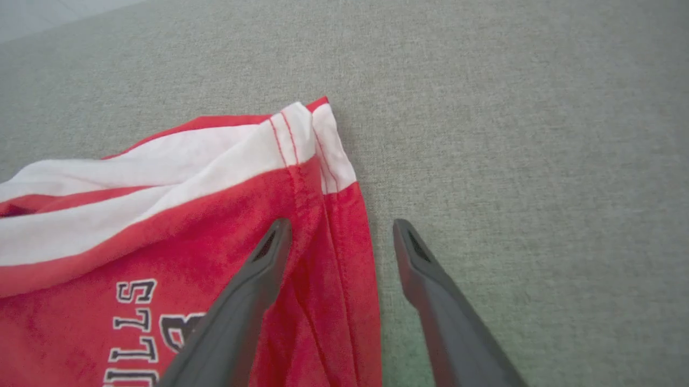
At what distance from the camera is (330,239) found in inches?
4.67

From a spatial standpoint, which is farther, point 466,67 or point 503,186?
point 466,67

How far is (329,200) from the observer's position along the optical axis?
0.126 meters

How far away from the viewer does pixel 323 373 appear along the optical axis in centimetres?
10.0

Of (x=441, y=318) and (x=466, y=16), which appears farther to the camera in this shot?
(x=466, y=16)

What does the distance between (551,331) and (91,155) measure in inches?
10.33

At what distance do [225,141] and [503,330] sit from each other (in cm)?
15.4

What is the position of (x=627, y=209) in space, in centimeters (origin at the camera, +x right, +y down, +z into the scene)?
(12.4, 0.0, 10.9)

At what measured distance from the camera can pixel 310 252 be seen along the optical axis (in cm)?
11.8

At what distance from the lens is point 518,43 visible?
0.502 feet

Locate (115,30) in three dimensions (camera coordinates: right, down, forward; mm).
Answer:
(-215, -170, 238)

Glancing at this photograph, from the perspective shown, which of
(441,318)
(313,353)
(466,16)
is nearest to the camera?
(441,318)

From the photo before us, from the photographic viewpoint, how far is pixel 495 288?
0.346ft

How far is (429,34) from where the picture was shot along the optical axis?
16.5cm

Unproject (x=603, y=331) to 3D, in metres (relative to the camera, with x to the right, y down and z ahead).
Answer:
(0.100, 0.047, 0.095)

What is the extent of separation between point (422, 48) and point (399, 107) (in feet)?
0.165

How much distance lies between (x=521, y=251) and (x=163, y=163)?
177 millimetres

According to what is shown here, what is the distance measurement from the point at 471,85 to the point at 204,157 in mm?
149

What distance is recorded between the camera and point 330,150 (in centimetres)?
13.1

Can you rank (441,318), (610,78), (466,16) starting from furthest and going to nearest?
(466,16), (610,78), (441,318)

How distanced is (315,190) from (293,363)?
7.3 centimetres

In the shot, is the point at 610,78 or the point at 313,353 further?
the point at 610,78

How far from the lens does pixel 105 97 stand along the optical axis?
188mm
